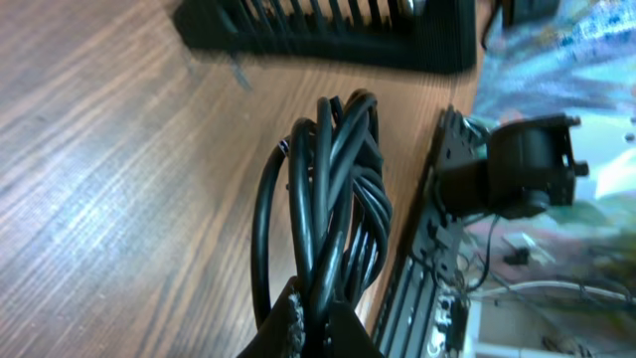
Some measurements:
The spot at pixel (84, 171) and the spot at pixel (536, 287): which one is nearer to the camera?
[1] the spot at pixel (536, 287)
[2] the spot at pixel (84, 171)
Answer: 2
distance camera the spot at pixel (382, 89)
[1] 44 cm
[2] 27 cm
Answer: 1
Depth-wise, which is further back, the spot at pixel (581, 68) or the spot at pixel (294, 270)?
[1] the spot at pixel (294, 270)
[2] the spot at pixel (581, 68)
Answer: 2
